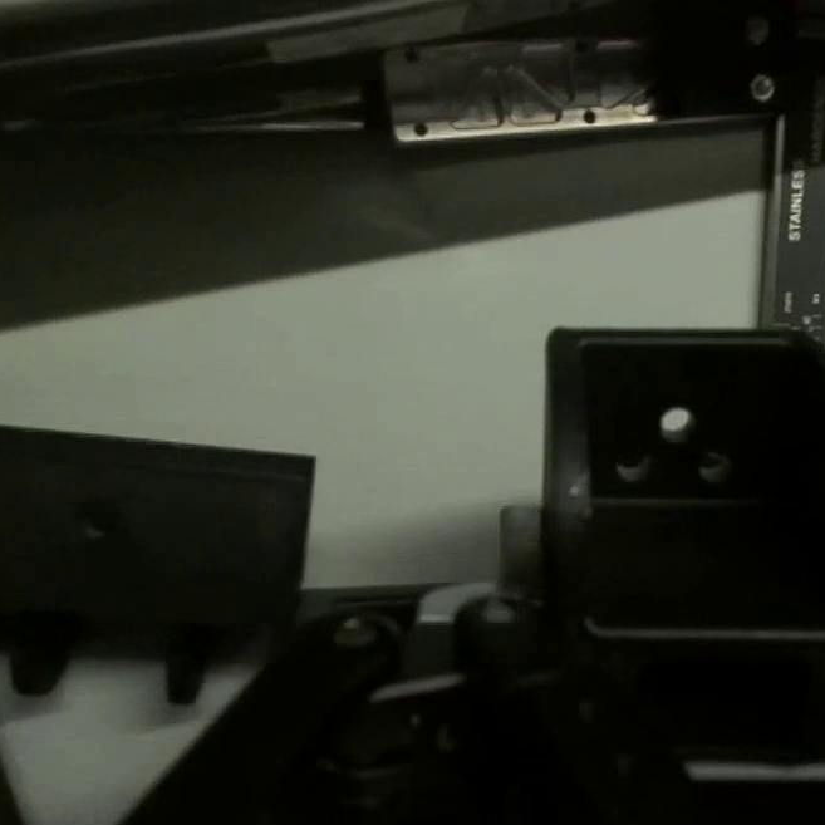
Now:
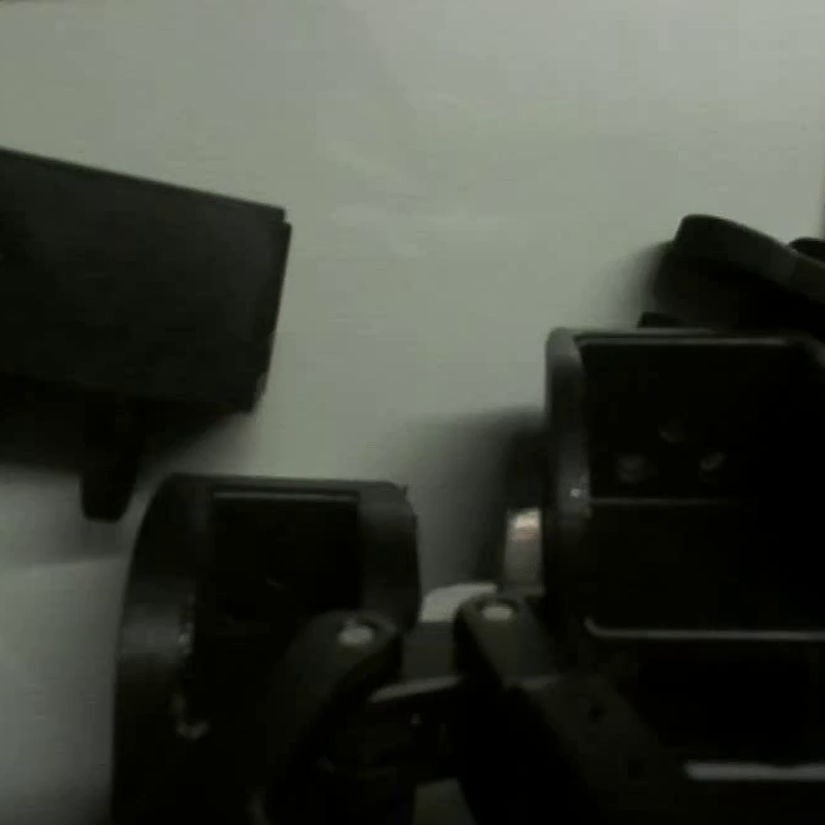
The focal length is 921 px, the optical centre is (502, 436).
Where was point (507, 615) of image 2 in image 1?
on the gripper
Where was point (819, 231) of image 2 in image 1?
hidden
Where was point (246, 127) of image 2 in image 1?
[275, 384]
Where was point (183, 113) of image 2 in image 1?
[227, 379]
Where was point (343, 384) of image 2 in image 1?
[364, 571]
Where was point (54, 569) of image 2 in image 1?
[150, 732]
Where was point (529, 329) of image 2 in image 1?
hidden
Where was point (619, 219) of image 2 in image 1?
hidden
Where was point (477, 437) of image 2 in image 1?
hidden
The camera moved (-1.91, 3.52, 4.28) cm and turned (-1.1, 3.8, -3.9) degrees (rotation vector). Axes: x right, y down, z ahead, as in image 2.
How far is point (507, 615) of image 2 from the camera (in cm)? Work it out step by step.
In image 1: it moves with the camera, so can't triangulate
Depth by eye ~ 12.4 cm
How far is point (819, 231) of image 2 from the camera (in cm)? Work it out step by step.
In image 1: hidden, so can't triangulate
Depth by eye ~ 18.7 cm
